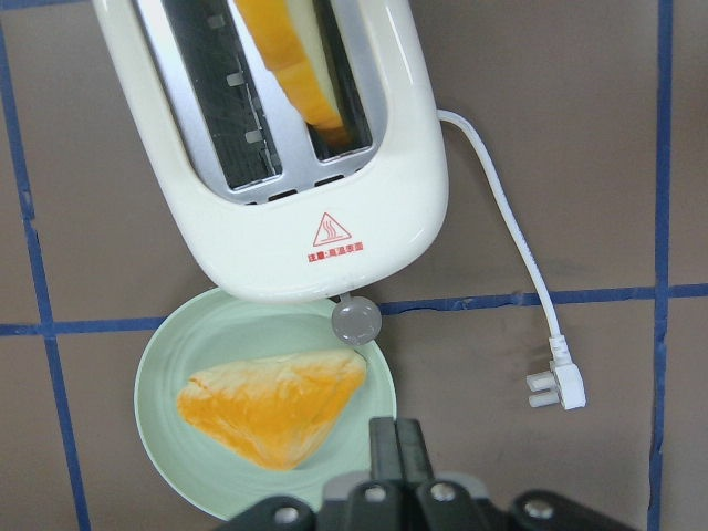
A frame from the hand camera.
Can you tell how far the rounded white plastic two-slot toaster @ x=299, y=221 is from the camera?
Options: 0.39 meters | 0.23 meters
0.23 meters

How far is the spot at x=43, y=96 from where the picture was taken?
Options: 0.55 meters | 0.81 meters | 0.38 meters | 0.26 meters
0.38 meters

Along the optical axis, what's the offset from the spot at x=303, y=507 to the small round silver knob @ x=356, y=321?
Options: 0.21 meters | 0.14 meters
0.14 meters

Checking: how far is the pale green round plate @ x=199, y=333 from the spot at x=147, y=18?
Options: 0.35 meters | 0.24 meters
0.24 meters

